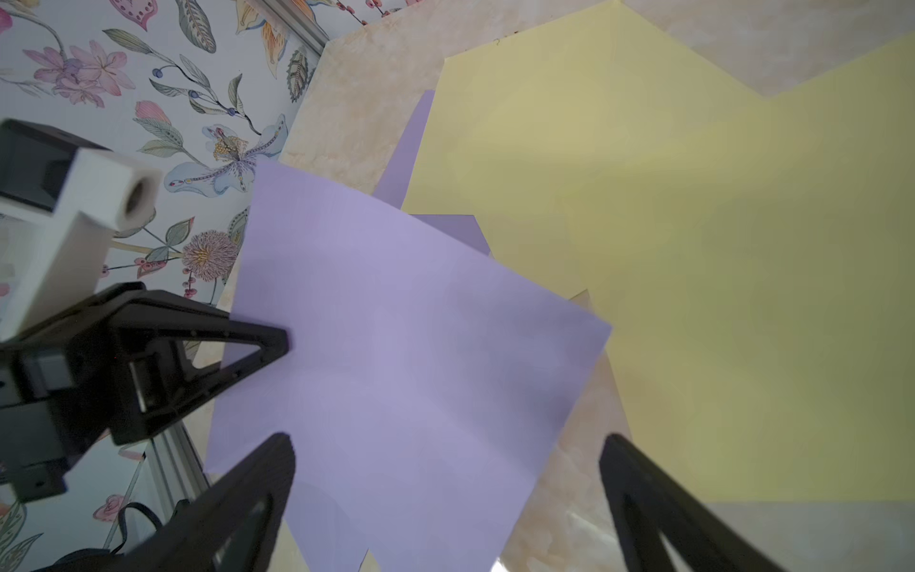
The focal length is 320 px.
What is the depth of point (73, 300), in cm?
15.1
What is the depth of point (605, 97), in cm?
26.5
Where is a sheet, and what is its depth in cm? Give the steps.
Position in the image: (745, 241)
Edges: (740, 113), (740, 500)
Span in the image = 500 - 113 = 387 px
Physical span: about 21.3 cm
Depth = focal length * physical span / span in the image = 320 * 21.3 / 387 = 17.6 cm
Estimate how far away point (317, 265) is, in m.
0.176
